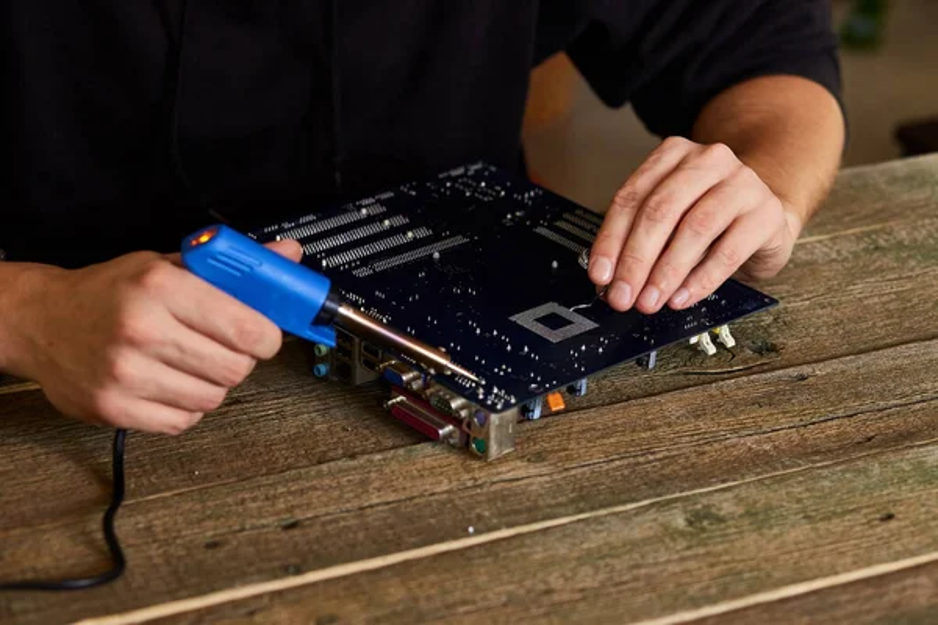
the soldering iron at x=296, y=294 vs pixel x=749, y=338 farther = pixel x=749, y=338
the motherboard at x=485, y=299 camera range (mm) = 1022
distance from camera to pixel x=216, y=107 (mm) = 1255
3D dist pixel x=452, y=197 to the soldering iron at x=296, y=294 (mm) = 239
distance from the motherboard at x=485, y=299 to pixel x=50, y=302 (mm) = 234
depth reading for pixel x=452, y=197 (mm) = 1146
